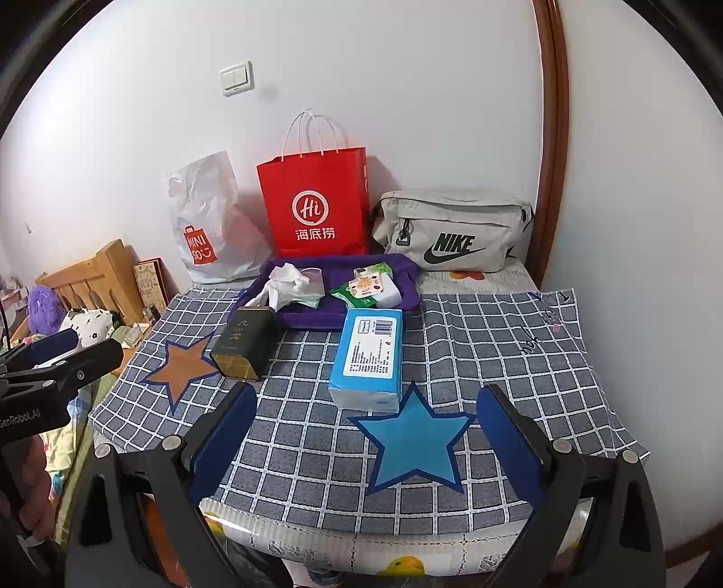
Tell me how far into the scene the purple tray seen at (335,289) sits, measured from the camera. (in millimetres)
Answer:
about 581 millimetres
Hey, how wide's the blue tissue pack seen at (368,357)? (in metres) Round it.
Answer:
about 0.09 metres
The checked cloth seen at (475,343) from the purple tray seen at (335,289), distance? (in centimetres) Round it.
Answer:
about 30 centimetres
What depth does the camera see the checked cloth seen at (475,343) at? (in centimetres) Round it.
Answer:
about 44 centimetres
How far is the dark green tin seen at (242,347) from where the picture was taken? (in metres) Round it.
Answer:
about 0.39 metres
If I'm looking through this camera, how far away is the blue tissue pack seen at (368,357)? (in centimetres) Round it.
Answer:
about 37 centimetres
